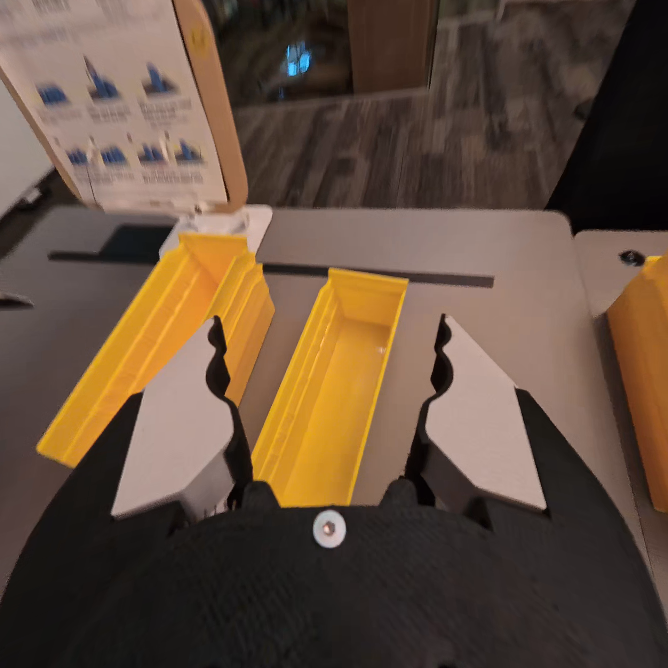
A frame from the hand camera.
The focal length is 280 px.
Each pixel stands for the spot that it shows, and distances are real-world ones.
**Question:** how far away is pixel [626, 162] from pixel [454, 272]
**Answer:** 40.6 centimetres

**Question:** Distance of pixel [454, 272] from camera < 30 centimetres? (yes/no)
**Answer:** no

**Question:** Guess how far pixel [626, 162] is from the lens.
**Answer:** 51.8 centimetres

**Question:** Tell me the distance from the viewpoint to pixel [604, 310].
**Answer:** 42.0 centimetres

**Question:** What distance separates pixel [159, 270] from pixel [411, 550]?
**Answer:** 40.2 centimetres

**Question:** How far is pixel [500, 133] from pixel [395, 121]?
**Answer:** 71.5 centimetres

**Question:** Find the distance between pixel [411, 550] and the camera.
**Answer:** 4.7 centimetres

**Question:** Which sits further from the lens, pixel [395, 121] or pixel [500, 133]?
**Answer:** pixel [395, 121]

